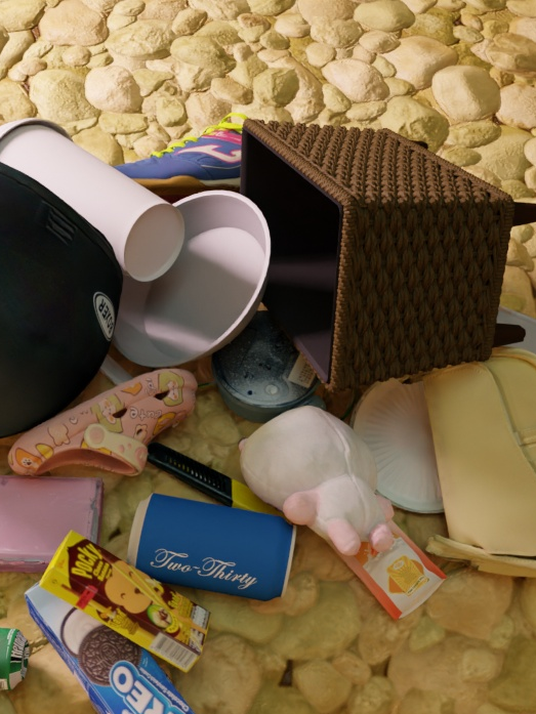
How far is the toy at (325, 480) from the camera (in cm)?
88.2
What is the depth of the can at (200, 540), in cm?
87.0
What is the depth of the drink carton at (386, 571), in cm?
91.1
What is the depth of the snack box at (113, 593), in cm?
81.3
